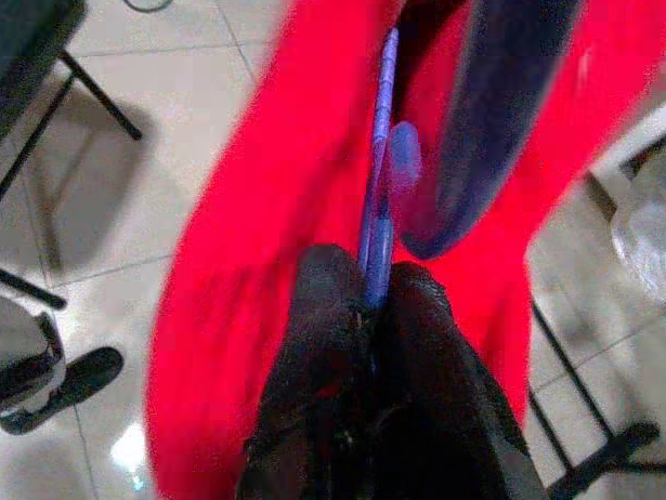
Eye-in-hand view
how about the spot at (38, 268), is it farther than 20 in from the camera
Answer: Yes
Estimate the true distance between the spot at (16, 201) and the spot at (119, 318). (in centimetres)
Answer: Approx. 32.4 cm
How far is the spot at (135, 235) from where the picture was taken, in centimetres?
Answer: Approx. 81.5 cm
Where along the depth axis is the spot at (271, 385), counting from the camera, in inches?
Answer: Approx. 2.5 in
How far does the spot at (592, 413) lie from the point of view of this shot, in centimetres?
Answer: Approx. 92.1 cm
